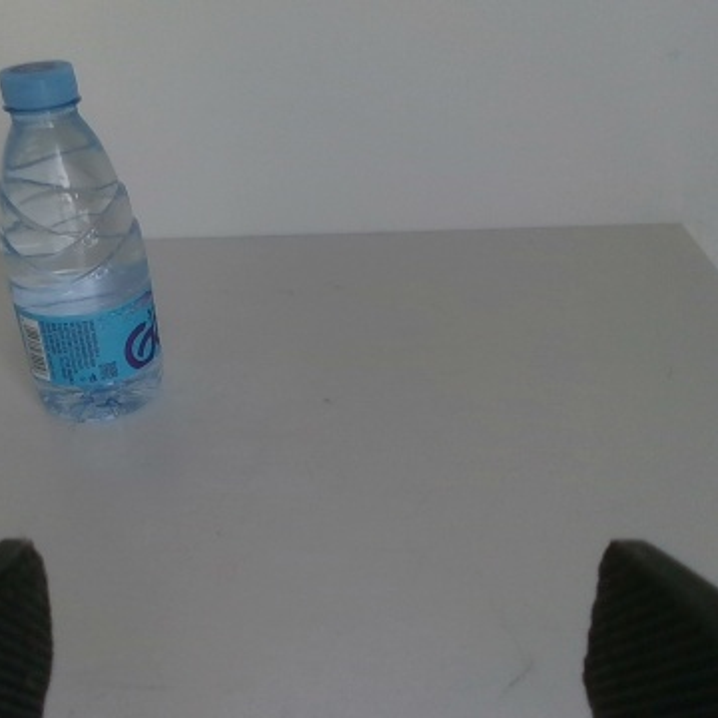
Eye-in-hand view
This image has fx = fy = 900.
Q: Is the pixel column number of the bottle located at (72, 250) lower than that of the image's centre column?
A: Yes.
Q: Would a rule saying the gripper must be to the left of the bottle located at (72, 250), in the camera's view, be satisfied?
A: No.
